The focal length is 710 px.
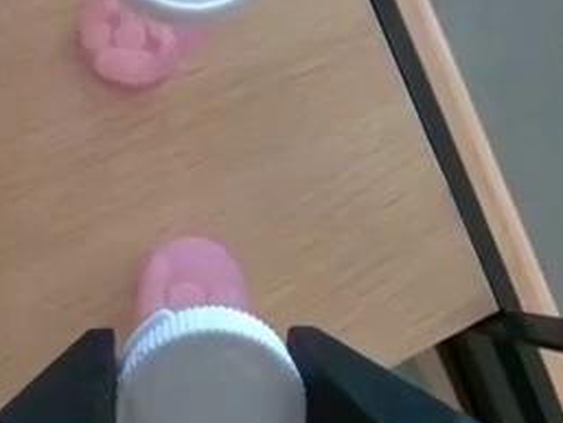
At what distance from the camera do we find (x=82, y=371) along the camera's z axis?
0.281 feet

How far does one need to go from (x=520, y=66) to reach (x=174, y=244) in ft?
3.848

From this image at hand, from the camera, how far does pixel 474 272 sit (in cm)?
17.9

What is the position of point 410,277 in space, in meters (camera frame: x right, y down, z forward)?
(0.029, 0.015, 0.173)

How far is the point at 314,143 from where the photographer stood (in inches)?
6.58

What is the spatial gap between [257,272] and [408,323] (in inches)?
1.50

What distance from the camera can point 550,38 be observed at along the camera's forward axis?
1.254 metres

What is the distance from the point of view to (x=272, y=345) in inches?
3.78

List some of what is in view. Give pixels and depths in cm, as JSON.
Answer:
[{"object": "small pink bottle", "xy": [191, 277], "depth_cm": 14.8}]

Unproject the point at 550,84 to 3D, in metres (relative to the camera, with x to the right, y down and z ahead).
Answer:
(0.420, -0.201, 1.252)

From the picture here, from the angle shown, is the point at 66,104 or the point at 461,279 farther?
the point at 461,279

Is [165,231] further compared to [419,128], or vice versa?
[419,128]

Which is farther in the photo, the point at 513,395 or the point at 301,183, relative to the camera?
the point at 513,395

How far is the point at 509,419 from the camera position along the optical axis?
0.701ft

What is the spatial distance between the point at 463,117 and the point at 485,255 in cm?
4.2

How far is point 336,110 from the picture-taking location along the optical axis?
0.169 meters

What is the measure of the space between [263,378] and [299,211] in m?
0.073

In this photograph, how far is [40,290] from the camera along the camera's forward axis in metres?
0.145
